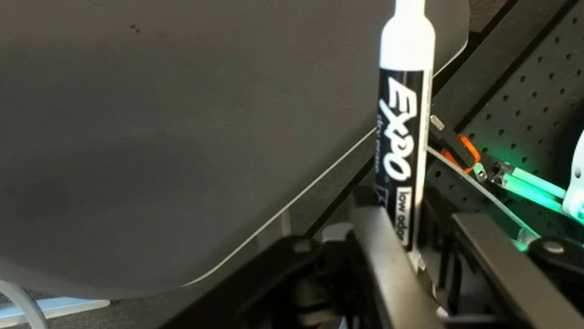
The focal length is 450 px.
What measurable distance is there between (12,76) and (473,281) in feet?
1.095

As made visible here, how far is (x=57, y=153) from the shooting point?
353mm

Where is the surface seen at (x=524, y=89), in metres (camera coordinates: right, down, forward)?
(0.239, -0.077, 0.450)

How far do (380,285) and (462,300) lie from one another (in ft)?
0.143

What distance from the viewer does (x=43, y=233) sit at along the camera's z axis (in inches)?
14.66

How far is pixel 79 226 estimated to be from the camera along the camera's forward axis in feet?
1.242

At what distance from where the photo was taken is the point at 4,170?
13.68 inches

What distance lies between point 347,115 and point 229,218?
0.142 m

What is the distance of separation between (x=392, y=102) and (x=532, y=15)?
15.33 inches

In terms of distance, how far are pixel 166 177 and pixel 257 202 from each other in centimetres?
8.3

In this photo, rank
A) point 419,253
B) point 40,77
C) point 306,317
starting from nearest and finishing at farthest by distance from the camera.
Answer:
point 306,317 → point 419,253 → point 40,77

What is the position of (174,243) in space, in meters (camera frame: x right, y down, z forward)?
(-0.104, 0.070, 0.407)

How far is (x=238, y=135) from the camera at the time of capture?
386 mm

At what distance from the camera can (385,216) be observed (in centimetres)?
13.2

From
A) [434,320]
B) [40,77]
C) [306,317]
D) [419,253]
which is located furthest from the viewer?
[40,77]

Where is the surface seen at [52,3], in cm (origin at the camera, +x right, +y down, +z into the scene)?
(-16.4, -11.0, 31.6)

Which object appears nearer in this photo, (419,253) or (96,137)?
(419,253)

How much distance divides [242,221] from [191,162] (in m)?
0.075

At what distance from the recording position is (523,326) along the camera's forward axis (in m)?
0.085

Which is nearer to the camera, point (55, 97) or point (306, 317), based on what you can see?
point (306, 317)

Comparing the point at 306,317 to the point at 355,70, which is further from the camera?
the point at 355,70

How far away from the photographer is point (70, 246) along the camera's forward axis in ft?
1.255

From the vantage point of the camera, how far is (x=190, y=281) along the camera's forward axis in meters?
0.434
